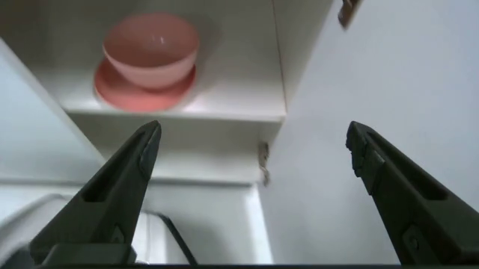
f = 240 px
What's the distance from my viewpoint to the pink bowl? 43.0 cm
I'd like to know the width of the pink bowl. 14.5 cm
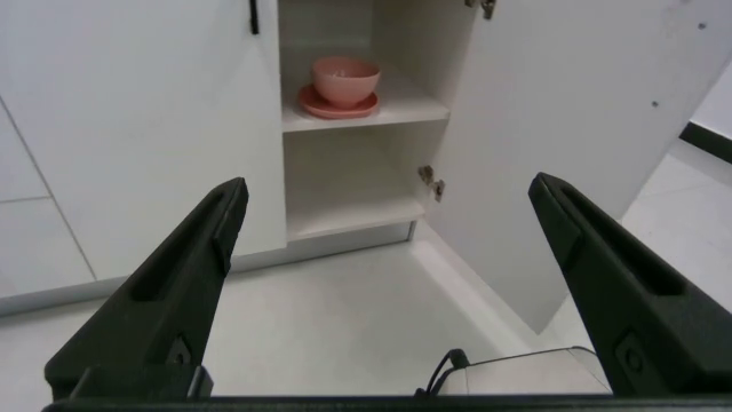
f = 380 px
What's the distance from my viewpoint to the pink bowl @ (339, 84)? 73.5 cm
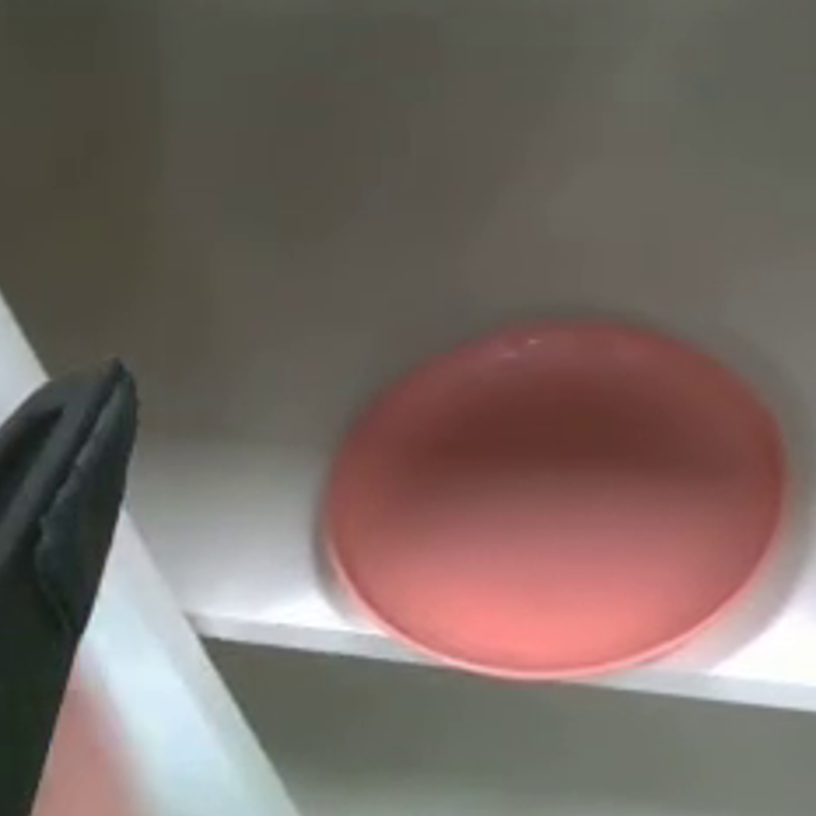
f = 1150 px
What's the distance from my viewpoint to the pink bowl @ (558, 478)? 43.0 cm
